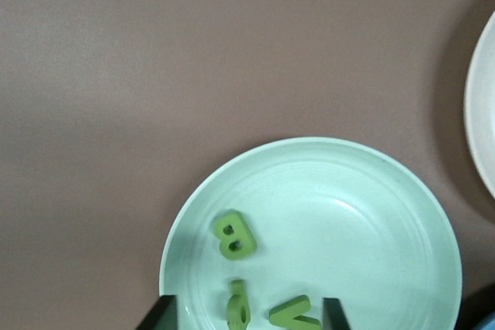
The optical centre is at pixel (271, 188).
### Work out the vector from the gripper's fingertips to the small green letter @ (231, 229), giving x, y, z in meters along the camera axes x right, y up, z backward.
(-0.018, 0.034, -0.080)

